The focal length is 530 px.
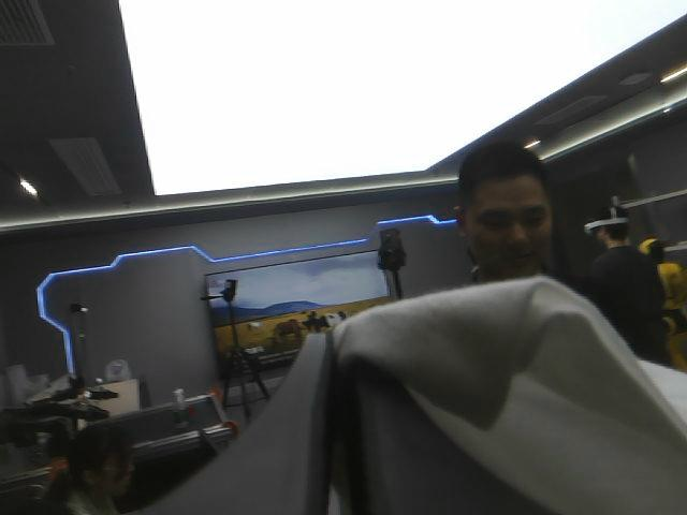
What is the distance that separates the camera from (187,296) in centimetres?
463.5

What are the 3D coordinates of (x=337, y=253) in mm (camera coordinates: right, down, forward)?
(-14, 212, 4934)

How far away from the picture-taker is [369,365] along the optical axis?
9.9cm

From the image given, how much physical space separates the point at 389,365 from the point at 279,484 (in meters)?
0.047

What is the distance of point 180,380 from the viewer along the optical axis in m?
4.255

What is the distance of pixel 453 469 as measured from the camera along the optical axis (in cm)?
6.8

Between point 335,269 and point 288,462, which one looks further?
point 335,269

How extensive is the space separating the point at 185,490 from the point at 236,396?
12.553 ft

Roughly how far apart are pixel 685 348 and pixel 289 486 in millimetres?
3308

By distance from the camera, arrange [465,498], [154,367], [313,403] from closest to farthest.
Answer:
[465,498]
[313,403]
[154,367]

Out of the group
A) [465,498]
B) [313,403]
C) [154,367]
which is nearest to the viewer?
[465,498]

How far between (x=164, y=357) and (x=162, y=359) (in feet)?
0.075

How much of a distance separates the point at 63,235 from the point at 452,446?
17.501 feet

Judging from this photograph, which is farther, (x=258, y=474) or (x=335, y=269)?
(x=335, y=269)

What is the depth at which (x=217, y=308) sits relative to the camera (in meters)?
4.578

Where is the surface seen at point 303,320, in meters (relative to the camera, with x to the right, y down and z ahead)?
(-0.306, 0.765, 4.534)

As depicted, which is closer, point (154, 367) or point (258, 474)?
point (258, 474)

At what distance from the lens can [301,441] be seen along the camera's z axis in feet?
0.245

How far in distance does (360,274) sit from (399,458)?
4.781m

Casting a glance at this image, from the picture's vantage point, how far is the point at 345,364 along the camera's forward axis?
104 mm

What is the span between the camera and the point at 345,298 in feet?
15.438

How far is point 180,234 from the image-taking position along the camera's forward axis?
4941mm

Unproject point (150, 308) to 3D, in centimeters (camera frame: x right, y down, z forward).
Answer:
(-161.1, 66.5, 456.7)
